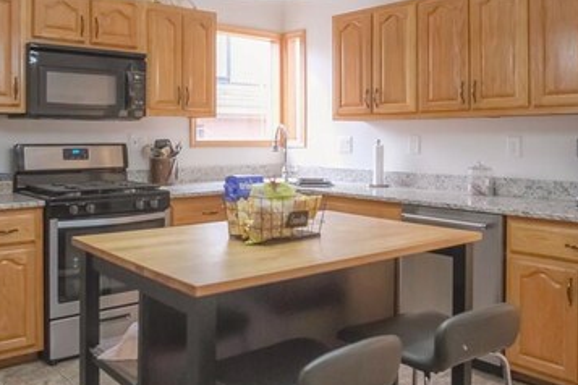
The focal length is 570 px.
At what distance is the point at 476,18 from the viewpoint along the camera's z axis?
3343mm

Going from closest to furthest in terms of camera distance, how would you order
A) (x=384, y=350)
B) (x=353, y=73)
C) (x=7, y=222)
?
(x=384, y=350) → (x=7, y=222) → (x=353, y=73)

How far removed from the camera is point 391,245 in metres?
1.95

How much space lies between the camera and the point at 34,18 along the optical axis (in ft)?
10.3

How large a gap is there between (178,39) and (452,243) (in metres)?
2.50

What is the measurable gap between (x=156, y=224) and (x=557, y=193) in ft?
7.69

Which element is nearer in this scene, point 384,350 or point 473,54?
point 384,350

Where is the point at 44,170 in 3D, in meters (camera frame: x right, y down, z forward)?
(-1.56, -0.14, 3.48)

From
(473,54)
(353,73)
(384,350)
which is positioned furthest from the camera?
(353,73)

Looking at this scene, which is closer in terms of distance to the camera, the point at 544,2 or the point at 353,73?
the point at 544,2

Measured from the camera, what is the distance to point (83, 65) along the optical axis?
333 cm

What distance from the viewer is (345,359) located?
1476mm

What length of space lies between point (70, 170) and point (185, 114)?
34.9 inches

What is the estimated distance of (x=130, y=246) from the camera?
1811 mm

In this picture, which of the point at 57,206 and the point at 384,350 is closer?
the point at 384,350

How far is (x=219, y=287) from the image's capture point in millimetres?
1434

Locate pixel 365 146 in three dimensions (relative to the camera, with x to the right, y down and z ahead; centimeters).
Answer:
(57, -37, 442)

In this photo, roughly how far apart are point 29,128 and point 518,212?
9.43ft

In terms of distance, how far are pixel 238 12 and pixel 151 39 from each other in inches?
45.5

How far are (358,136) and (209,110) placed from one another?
1.19m

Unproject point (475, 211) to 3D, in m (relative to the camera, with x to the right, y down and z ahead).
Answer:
(0.96, 0.08, 3.10)

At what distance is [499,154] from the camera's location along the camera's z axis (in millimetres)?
3676

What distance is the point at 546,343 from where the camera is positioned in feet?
9.76
